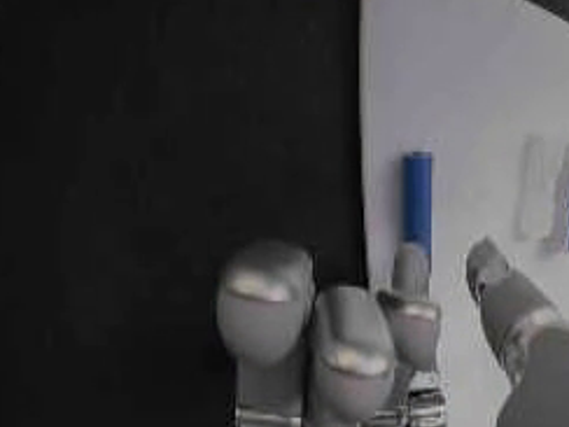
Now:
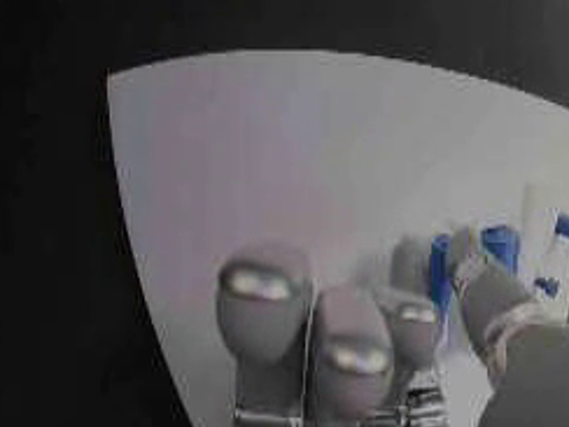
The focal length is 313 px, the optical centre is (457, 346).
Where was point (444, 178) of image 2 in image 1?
[565, 91]
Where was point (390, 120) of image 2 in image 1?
[539, 34]
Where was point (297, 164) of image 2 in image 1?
[483, 37]
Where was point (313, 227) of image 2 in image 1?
[485, 84]
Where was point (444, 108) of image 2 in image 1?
out of view
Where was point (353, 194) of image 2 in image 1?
[511, 74]
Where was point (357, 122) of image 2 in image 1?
[520, 27]
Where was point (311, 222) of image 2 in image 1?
[485, 80]
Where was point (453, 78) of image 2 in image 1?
out of view
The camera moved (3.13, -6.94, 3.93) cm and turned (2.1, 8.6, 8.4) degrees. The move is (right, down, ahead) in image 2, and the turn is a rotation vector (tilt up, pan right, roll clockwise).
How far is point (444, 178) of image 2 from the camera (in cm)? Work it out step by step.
Same point in image 1: (565, 91)
Lens distortion: too large to triangulate
Estimated depth ≈ 14.9 cm
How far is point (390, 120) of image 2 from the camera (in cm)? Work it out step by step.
Same point in image 1: (539, 34)
Lens distortion: too large to triangulate
Estimated depth ≈ 11.5 cm
